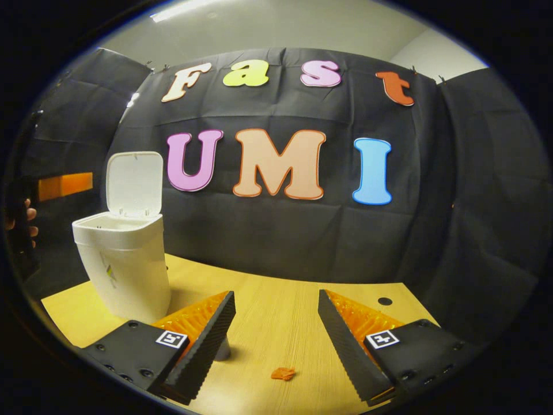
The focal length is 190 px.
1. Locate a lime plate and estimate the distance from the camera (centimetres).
I'd need a view that shows the lime plate, and this one doesn't.
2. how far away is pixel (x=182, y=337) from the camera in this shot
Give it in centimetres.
6.0 cm
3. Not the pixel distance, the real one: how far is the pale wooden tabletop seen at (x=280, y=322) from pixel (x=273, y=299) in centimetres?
12.6 cm
